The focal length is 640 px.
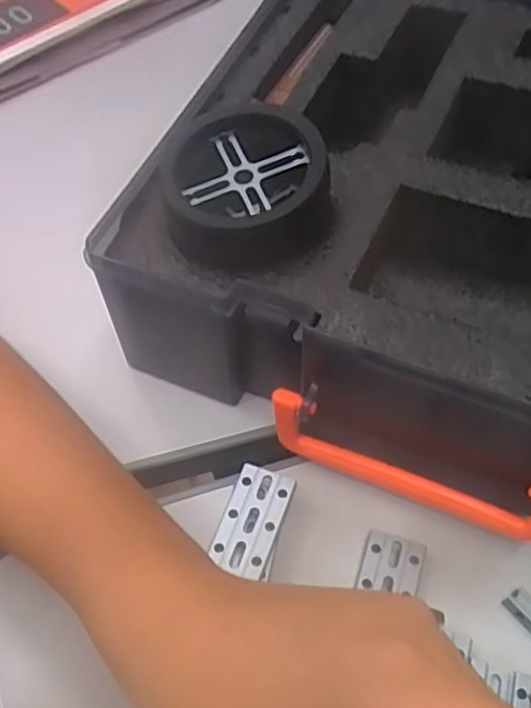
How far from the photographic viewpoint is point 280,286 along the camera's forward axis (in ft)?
0.836

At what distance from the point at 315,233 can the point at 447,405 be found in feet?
0.276

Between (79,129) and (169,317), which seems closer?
(169,317)

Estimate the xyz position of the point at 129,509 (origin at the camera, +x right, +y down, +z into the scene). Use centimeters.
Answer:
(-4.5, 5.2, 20.0)

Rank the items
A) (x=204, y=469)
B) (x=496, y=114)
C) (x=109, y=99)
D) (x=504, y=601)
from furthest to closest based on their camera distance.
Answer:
(x=109, y=99) > (x=496, y=114) > (x=204, y=469) > (x=504, y=601)

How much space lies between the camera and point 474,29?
35.0cm

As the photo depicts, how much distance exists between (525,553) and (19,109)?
412 millimetres

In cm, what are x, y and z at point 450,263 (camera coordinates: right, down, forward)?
(7.9, -3.5, 29.7)

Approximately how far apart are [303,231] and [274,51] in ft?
0.445

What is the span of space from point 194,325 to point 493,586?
0.539 ft

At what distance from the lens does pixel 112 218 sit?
0.906 feet

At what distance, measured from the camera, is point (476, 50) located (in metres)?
0.337

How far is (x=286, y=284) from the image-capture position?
258 mm

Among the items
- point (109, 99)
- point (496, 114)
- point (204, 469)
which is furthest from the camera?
point (109, 99)

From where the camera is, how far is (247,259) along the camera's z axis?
26.0 cm

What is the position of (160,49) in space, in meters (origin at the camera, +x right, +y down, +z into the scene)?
(-0.076, -0.205, 0.500)

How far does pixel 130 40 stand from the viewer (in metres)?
0.488

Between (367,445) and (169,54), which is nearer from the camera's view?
(367,445)

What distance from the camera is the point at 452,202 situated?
0.285 m

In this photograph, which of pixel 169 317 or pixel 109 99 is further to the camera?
pixel 109 99

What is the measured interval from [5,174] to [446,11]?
0.312 m

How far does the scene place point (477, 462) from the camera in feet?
0.859

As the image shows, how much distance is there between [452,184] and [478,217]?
0.67 inches
